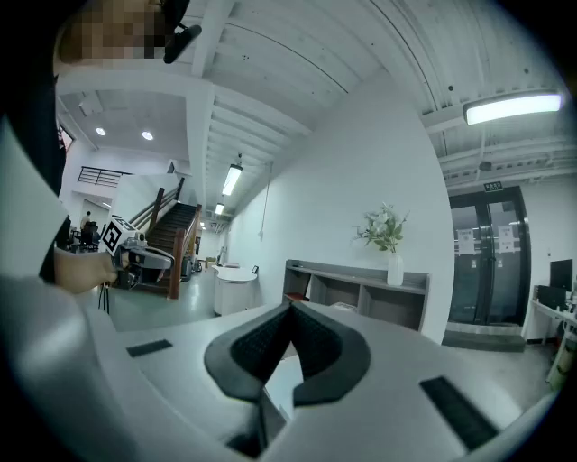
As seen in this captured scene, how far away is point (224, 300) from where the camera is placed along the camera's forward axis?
1281mm

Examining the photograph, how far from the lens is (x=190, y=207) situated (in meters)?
4.156

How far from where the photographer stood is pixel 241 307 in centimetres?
136.8

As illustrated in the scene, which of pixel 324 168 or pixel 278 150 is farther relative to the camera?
pixel 278 150

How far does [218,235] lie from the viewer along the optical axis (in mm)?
4822

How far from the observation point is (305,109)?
124.8 centimetres

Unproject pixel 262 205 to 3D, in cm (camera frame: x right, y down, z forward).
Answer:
(-44.8, -45.5, 216.0)

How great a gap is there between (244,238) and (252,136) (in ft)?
6.267

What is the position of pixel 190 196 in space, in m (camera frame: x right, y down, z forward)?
(-3.905, -1.452, 4.538)

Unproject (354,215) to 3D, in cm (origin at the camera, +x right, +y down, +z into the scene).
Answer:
(38.2, -10.7, 75.9)

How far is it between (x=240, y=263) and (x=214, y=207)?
2.695 meters

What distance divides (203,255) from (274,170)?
4.292 meters

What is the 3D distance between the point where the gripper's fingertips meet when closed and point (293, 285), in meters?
1.007

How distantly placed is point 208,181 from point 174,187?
3.218 metres

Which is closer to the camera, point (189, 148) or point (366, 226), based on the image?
point (366, 226)

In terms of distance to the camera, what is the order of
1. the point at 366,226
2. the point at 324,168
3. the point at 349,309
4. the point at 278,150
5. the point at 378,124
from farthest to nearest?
the point at 278,150 > the point at 324,168 > the point at 378,124 > the point at 349,309 > the point at 366,226

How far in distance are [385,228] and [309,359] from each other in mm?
539

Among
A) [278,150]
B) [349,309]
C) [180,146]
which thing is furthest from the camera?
[180,146]

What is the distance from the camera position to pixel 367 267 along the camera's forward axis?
2.086 ft

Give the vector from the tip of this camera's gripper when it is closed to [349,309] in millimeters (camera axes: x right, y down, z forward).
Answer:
(296, 323, 479)

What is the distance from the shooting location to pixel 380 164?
0.650 metres

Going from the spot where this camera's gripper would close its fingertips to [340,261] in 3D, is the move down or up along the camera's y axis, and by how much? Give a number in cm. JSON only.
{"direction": "down", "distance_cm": 11.6}

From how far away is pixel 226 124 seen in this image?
1.433m

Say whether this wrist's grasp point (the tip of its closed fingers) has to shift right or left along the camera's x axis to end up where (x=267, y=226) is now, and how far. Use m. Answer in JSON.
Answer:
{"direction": "left", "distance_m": 0.311}

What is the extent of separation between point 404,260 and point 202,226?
5579 millimetres

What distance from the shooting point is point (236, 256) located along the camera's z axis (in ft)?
10.360

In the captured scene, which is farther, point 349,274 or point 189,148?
point 189,148
